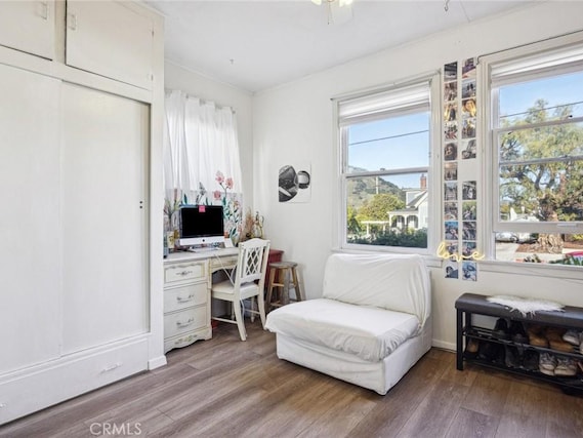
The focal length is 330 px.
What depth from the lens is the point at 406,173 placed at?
3.24 metres

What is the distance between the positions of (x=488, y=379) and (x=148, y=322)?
2.61 meters

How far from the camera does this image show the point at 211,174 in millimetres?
3796

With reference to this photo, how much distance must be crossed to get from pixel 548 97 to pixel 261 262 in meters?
2.86

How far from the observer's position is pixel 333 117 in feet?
12.0

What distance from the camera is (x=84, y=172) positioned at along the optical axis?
7.45 feet

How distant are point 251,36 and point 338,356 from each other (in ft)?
9.25

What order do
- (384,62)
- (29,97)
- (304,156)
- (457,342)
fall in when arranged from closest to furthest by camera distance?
(29,97) < (457,342) < (384,62) < (304,156)

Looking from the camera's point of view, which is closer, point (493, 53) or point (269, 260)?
point (493, 53)

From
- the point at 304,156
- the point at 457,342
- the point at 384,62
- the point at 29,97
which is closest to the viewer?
the point at 29,97

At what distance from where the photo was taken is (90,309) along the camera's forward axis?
2.30 meters

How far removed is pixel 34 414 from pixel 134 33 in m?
2.66

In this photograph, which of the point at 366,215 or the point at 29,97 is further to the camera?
the point at 366,215

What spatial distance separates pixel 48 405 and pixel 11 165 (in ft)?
4.89

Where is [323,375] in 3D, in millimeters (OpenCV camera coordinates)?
(242, 1191, 2490)

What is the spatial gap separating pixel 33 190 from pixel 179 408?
64.0 inches

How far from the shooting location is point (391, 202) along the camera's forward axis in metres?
3.35

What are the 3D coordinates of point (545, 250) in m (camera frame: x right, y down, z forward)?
(1.98, 0.25, 2.53)

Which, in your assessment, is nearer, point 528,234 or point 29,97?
point 29,97

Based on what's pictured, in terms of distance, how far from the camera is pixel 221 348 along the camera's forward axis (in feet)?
9.89

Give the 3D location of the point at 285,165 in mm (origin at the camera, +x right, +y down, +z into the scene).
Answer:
(-76, -668, 4110)

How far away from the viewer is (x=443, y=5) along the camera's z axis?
8.32 ft

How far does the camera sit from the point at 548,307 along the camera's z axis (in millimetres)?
2254
